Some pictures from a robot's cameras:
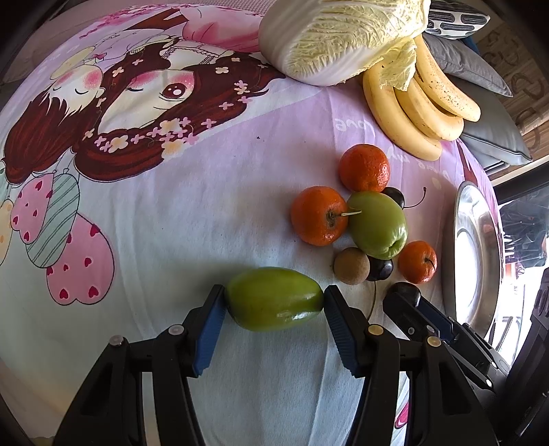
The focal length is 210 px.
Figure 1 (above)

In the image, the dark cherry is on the right.
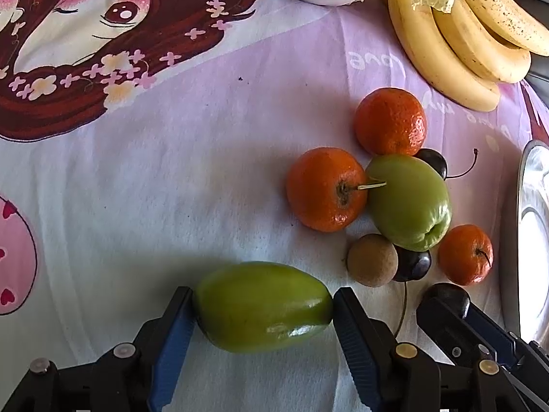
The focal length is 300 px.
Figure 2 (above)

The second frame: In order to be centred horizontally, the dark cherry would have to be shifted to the left.
